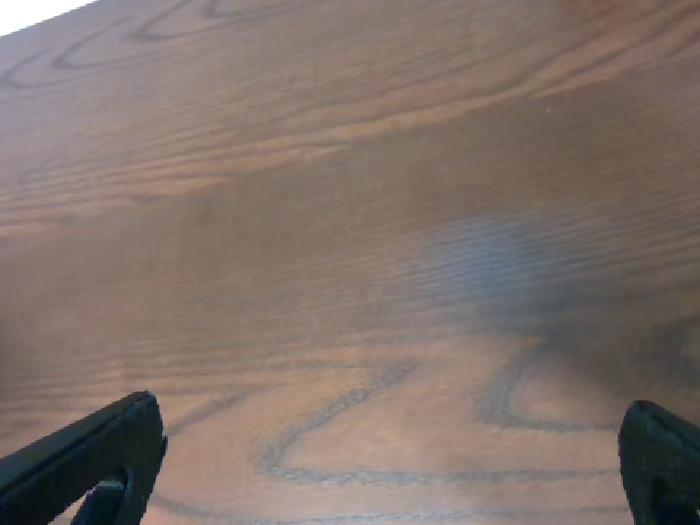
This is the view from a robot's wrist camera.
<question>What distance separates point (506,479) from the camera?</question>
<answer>The camera depth at point (506,479) is 24.6 cm.</answer>
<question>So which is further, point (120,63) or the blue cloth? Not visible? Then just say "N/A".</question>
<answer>N/A</answer>
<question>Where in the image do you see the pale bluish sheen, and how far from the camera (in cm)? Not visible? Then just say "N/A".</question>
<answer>(486,263), 29.9 cm</answer>
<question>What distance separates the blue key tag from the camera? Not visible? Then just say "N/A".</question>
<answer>N/A</answer>
